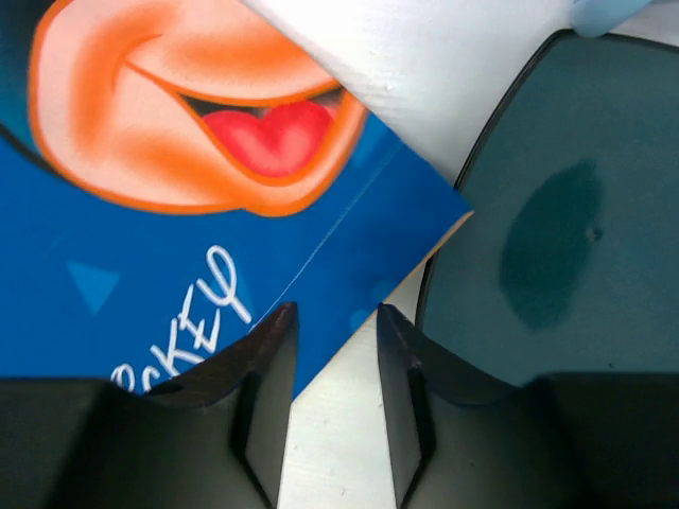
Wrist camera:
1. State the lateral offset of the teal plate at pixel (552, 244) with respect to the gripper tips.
108 mm right
